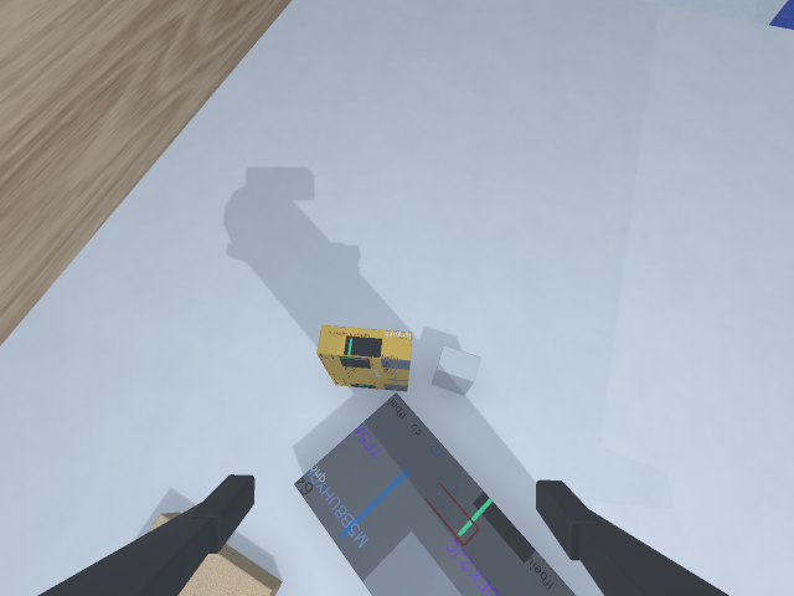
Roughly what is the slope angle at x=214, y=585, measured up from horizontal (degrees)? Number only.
0
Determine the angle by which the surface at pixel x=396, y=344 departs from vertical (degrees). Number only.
90
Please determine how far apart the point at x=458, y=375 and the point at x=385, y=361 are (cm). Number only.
9
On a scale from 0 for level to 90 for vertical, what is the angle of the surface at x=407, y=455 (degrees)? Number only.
0
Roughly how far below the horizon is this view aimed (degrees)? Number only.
64
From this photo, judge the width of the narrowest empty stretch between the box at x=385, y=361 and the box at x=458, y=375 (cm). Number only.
3
